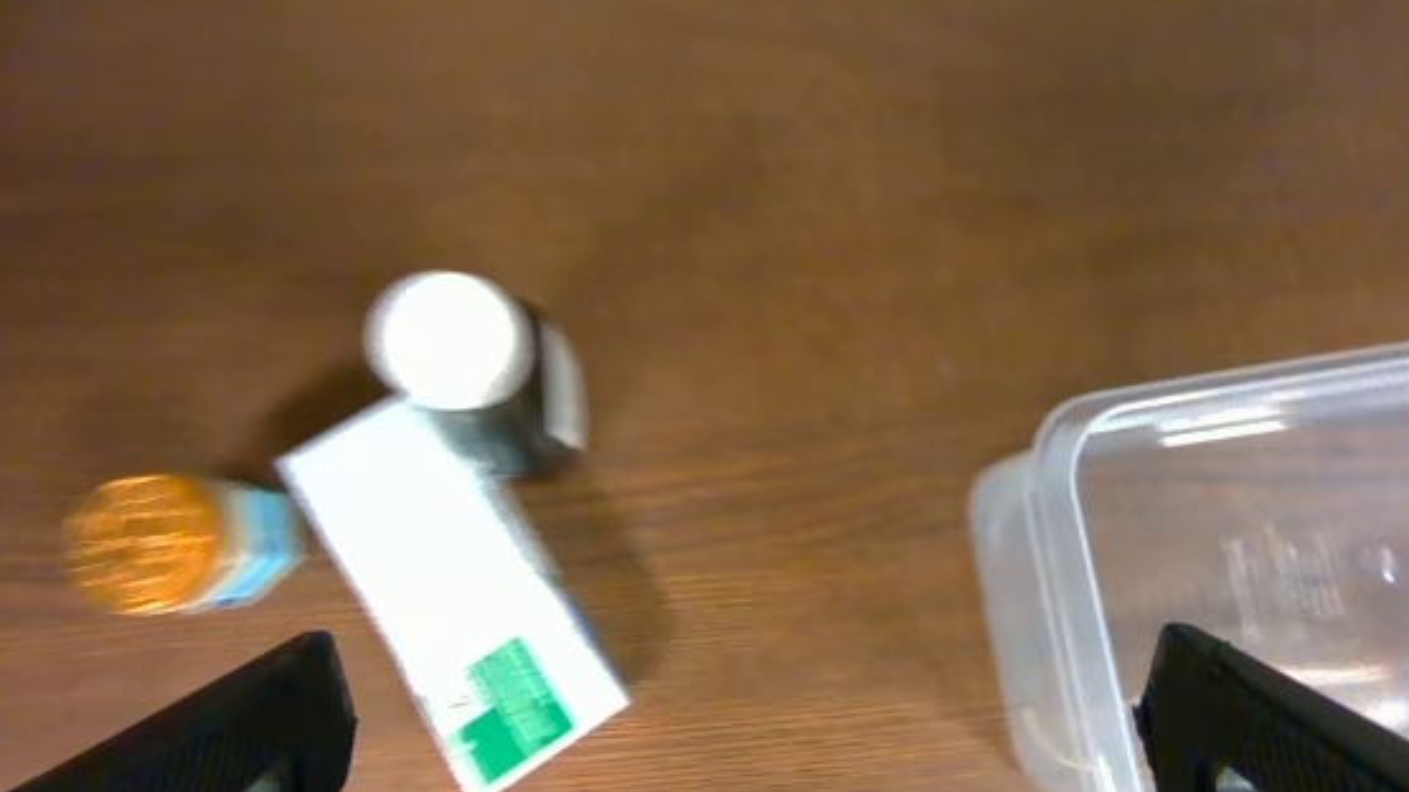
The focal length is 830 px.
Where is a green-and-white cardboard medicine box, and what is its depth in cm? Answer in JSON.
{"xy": [427, 536], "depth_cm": 25.2}
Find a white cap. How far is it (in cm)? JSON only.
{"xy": [450, 326], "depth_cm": 18.6}
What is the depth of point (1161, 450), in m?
0.304
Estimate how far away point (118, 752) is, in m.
0.066
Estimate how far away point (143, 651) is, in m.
0.272
